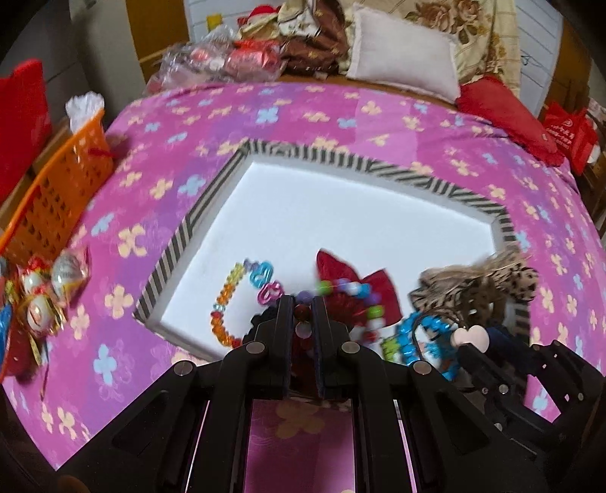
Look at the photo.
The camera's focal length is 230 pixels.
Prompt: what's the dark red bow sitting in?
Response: The dark red bow is in the white tray with the striped rim.

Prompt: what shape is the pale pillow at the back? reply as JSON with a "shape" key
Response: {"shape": "rectangular"}

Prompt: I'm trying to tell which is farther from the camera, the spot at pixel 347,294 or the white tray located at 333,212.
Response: The white tray located at 333,212.

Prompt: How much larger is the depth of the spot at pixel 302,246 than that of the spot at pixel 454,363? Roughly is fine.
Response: Approx. 70 millimetres.

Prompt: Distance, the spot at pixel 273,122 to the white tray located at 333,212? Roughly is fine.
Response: Approx. 219 millimetres.

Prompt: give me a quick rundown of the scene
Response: A black gripper reaches over a white tray with a striped rim, which holds beaded bracelets and bows. The tray sits on a purple floral cloth. Around it are an orange basket on the left, a white pillow at the back and some red bags or fabric on the right.

